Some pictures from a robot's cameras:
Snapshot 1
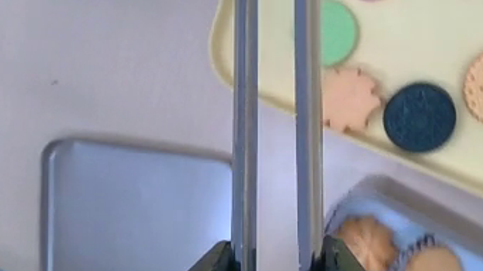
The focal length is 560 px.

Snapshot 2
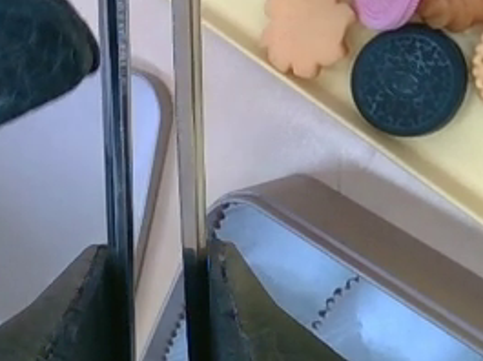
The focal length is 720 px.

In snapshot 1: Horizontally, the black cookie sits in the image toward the right.
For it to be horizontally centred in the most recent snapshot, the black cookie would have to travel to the left.
